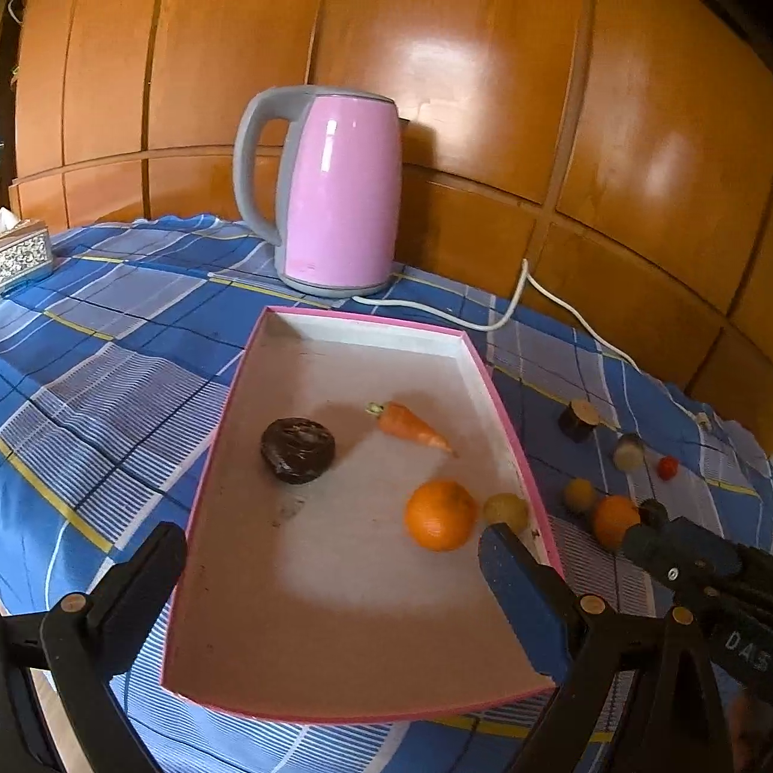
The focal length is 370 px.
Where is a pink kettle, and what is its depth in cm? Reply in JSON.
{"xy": [330, 186], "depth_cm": 32.4}
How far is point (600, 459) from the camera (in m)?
0.277
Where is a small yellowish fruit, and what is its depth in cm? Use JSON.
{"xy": [504, 508], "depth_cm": 19.3}
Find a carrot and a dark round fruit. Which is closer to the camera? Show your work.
Carrot: at (409, 426), depth: about 24.4 cm
Dark round fruit: at (296, 441), depth: about 20.9 cm
Compare the depths: 20.9 < 24.4
Closer to the camera: dark round fruit
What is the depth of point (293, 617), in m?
0.158
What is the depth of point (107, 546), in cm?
16.8
